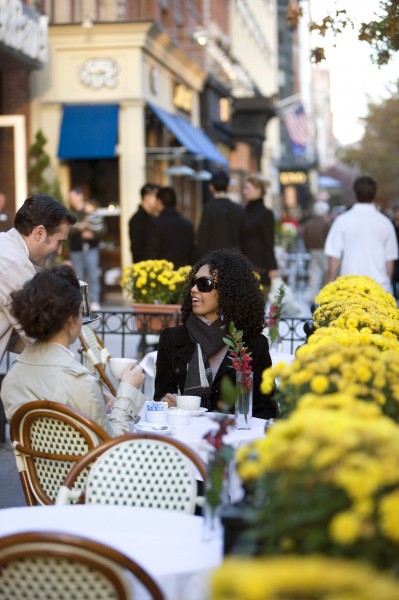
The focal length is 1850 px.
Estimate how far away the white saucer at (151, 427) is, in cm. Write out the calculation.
Edge pixels: (135, 426), (172, 430)
True size ≈ 16.4 cm
Apparent size = sqrt((172 - 135)^2 + (430 - 426)^2) = 37 px
Distance from the camera = focal length * true size / apparent size = 1850 * 16.4 / 37 = 820.0 cm
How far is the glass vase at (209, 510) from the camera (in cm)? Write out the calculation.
Edge pixels: (223, 469), (217, 539)
True size ≈ 19.1 cm
Apparent size = sqrt((223 - 217)^2 + (539 - 469)^2) = 70 px
Distance from the camera = focal length * true size / apparent size = 1850 * 19.1 / 70 = 504.8 cm
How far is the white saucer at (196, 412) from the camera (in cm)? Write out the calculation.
Edge pixels: (189, 413), (206, 410)
True size ≈ 8.3 cm
Apparent size = sqrt((206 - 189)^2 + (413 - 410)^2) = 17 px
Distance from the camera = focal length * true size / apparent size = 1850 * 8.3 / 17 = 903.2 cm
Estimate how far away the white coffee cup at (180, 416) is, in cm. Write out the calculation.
Edge pixels: (167, 417), (190, 417)
True size ≈ 10.2 cm
Apparent size = 190 - 167 = 23 px
Distance from the camera = focal length * true size / apparent size = 1850 * 10.2 / 23 = 820.4 cm
